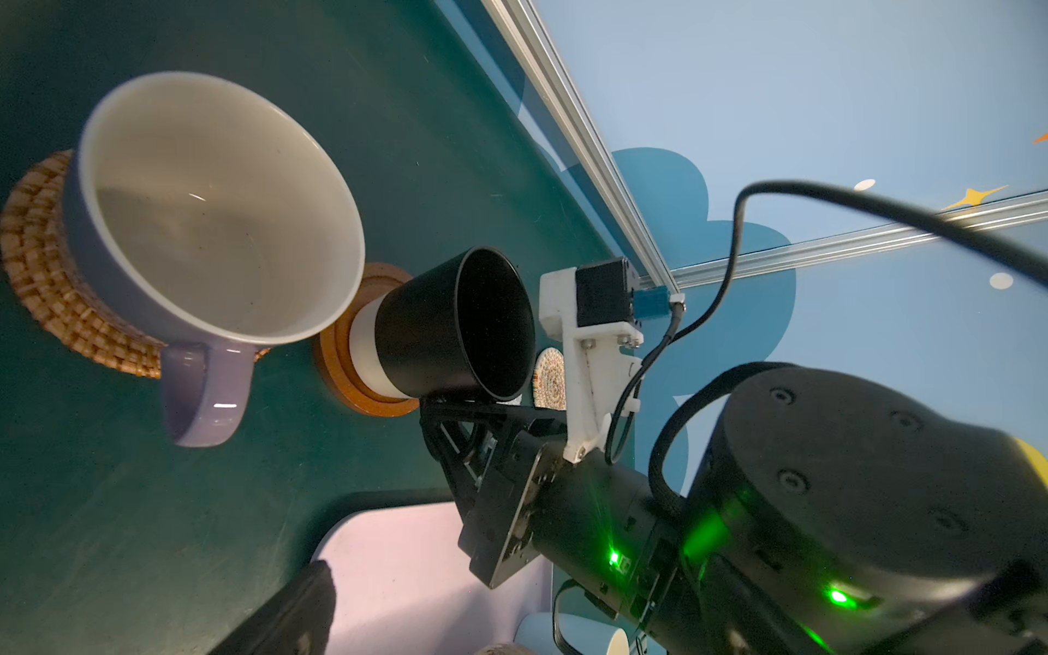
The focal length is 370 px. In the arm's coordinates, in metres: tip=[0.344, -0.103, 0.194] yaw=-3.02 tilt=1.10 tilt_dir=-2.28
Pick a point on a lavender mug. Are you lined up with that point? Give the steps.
Lavender mug: at (213, 239)
Going straight down, the gripper lands at: (227, 502)
Gap right in the picture: about -0.024 m
Gap up in the picture: about 0.126 m
Picture right, in the arm's axes = (cos(yaw), sin(yaw)) = (cos(-3.02), sin(-3.02)) = (-0.993, -0.121)
Picture up, in the arm's axes = (-sin(yaw), cos(yaw)) = (0.121, -0.993)
Move = gap right * picture right + gap up * picture up = -0.024 * (-0.993, -0.121) + 0.126 * (0.121, -0.993) = (0.039, -0.122) m
New position = tip + move = (0.344, -0.103) + (0.039, -0.122) = (0.383, -0.225) m
Length of the move = sqrt(0.039^2 + (-0.122)^2) = 0.128 m
Lined up (within 0.02 m)? 0.128 >= 0.02, so no
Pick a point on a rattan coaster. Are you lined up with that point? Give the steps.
Rattan coaster: at (85, 335)
Going straight down, the gripper lands at: (227, 502)
Gap right in the picture: about -0.061 m
Gap up in the picture: about 0.072 m
Picture right, in the arm's axes = (cos(yaw), sin(yaw)) = (cos(-3.02), sin(-3.02)) = (-0.993, -0.121)
Picture up, in the arm's axes = (-sin(yaw), cos(yaw)) = (0.121, -0.993)
Move = gap right * picture right + gap up * picture up = -0.061 * (-0.993, -0.121) + 0.072 * (0.121, -0.993) = (0.069, -0.064) m
New position = tip + move = (0.344, -0.103) + (0.069, -0.064) = (0.413, -0.167) m
Length of the move = sqrt(0.069^2 + (-0.064)^2) = 0.094 m
Lined up (within 0.02 m)? 0.094 >= 0.02, so no
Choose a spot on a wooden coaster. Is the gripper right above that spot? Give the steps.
Wooden coaster: at (383, 276)
Going straight down, the gripper lands at: (227, 502)
Gap right in the picture: about 0.076 m
Gap up in the picture: about 0.139 m
Picture right, in the arm's axes = (cos(yaw), sin(yaw)) = (cos(-3.02), sin(-3.02)) = (-0.993, -0.121)
Picture up, in the arm's axes = (-sin(yaw), cos(yaw)) = (0.121, -0.993)
Move = gap right * picture right + gap up * picture up = 0.076 * (-0.993, -0.121) + 0.139 * (0.121, -0.993) = (-0.059, -0.147) m
New position = tip + move = (0.344, -0.103) + (-0.059, -0.147) = (0.285, -0.250) m
Length of the move = sqrt((-0.059)^2 + (-0.147)^2) = 0.158 m
Lined up (within 0.02 m)? 0.158 >= 0.02, so no
